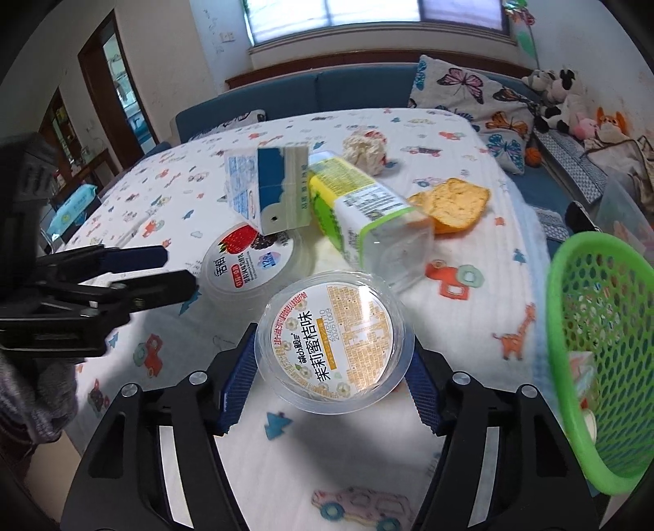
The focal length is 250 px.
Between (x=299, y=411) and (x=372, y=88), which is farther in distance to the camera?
(x=372, y=88)

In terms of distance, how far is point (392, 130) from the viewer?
36.2cm

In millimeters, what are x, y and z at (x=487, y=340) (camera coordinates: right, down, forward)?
(99, 48, 129)

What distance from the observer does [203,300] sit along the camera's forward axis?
19.1 centimetres

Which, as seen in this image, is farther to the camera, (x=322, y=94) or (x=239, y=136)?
(x=322, y=94)

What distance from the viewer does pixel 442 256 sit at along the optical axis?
17.8 centimetres

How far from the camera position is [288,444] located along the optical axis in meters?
0.11

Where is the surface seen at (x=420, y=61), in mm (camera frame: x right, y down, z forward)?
(418, -921, 816)

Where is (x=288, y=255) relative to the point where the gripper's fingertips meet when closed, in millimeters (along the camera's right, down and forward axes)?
(-31, -42, 54)

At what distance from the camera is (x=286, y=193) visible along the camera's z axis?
0.18m

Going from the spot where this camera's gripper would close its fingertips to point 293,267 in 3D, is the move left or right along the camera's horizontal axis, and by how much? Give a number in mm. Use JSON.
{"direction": "left", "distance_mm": 27}

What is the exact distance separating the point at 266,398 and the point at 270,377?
50mm

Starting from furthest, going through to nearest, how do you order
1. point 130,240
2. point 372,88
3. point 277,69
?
point 277,69 → point 372,88 → point 130,240

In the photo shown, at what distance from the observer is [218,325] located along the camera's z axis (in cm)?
17.3

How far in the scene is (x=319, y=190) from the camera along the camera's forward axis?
173mm

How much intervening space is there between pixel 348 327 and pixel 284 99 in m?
1.38

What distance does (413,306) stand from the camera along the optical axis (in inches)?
6.19

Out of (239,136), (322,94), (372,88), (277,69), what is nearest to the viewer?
(239,136)

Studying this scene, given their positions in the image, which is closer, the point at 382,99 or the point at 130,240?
the point at 130,240

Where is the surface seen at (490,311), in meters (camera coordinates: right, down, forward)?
(0.107, 0.032, 0.140)

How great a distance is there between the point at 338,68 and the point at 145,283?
52.36 inches

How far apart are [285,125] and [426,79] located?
80.2cm

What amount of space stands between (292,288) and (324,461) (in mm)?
97

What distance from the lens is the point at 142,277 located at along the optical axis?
10.6cm

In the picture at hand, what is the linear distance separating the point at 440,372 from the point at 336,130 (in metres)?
0.41

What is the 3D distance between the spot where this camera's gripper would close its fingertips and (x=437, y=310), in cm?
7.3

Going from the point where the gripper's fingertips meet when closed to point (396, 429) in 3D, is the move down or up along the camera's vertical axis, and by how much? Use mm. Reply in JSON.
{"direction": "down", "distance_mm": 52}
